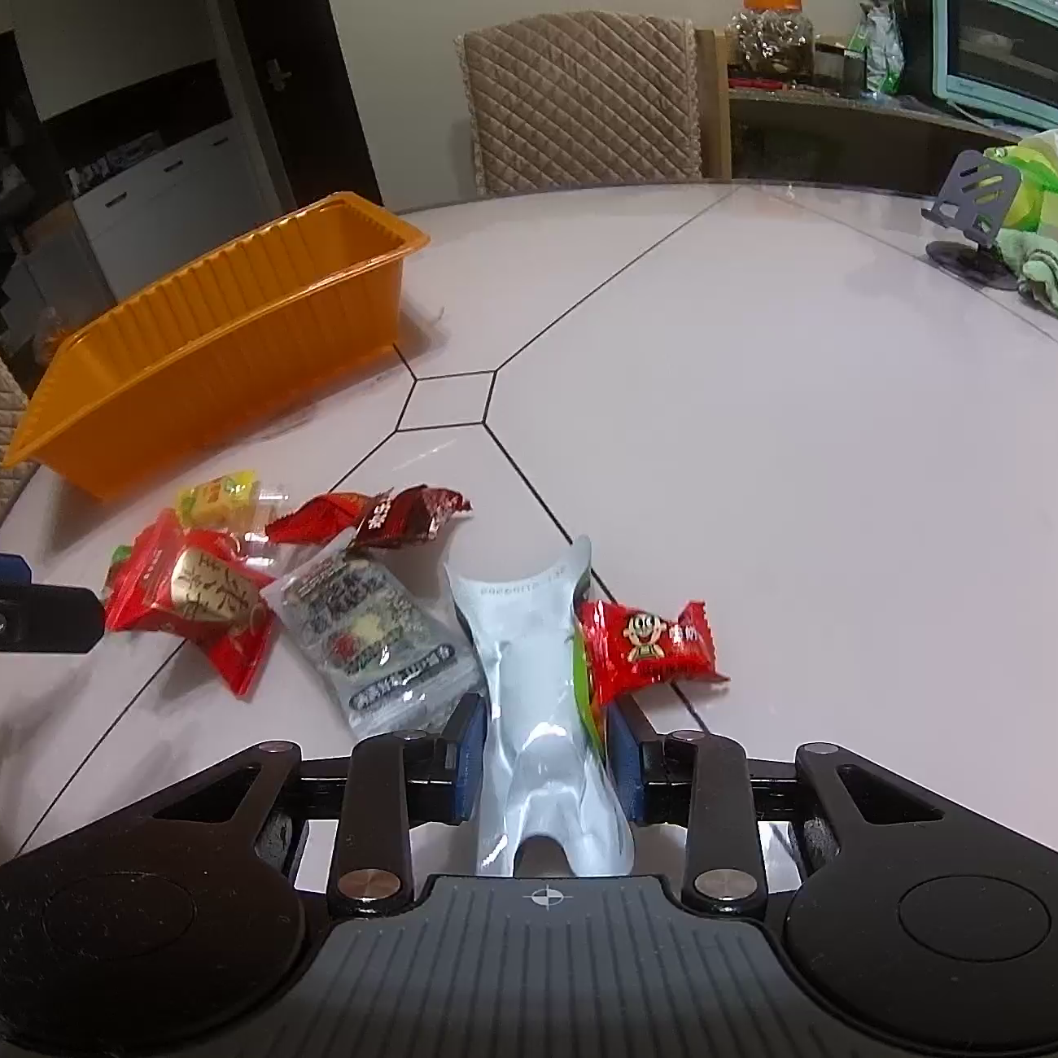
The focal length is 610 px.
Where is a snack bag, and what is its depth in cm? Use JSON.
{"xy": [395, 670], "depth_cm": 17.6}
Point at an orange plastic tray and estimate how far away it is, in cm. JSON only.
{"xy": [238, 336], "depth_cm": 27.5}
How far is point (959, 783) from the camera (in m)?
0.146
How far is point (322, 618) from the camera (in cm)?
19.0
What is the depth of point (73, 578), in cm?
26.6
